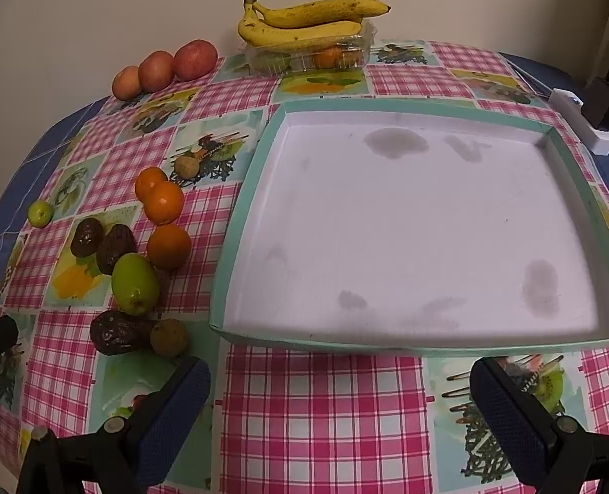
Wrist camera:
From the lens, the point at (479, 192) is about 22.3 centimetres away.
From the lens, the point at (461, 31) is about 40.2 centimetres away.
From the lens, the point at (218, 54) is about 49.3 centimetres away.
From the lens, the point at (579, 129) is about 25.2 centimetres away.
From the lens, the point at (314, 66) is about 37.0 centimetres away.
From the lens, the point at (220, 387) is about 17.3 centimetres away.
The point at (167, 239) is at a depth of 21.1 centimetres.
